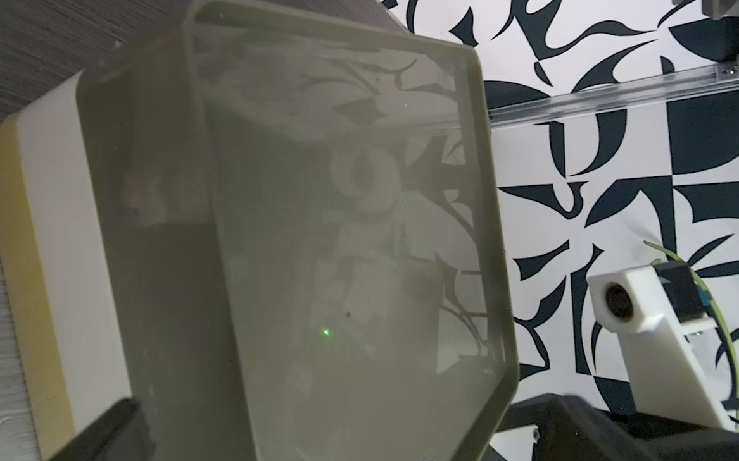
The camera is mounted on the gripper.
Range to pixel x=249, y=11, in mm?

approx. 112 mm

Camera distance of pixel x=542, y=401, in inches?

approx. 9.9 in

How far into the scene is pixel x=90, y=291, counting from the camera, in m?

approx. 0.164 m

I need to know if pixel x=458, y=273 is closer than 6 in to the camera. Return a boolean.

false

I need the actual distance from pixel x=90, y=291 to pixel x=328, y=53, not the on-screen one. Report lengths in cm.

approx. 12.8 cm

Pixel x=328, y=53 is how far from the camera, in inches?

approx. 5.8 in

